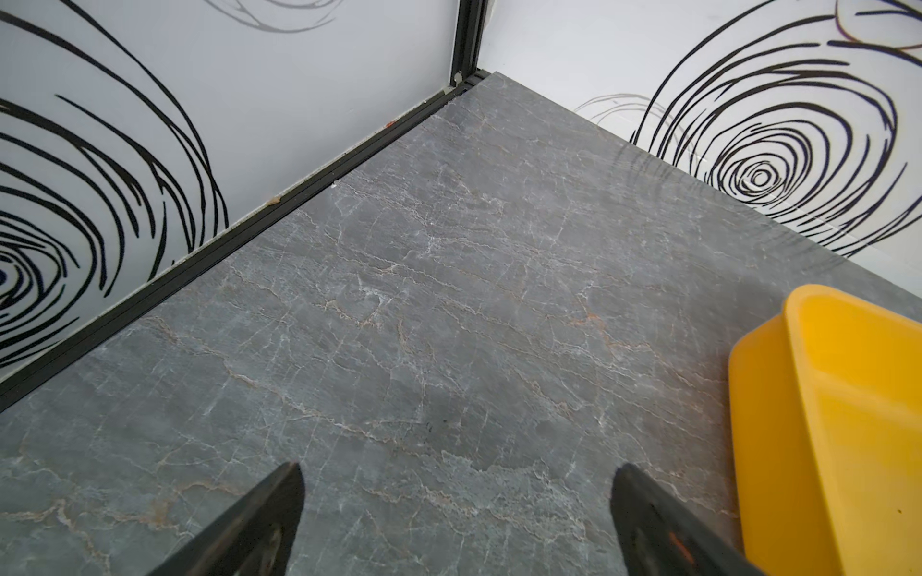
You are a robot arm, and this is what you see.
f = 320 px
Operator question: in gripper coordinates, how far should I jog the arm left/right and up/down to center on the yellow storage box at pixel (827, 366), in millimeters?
Right by 309 millimeters; down by 86 millimeters.
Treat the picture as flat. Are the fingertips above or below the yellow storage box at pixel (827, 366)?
Below.
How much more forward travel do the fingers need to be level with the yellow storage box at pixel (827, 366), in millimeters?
Roughly 150 millimeters.
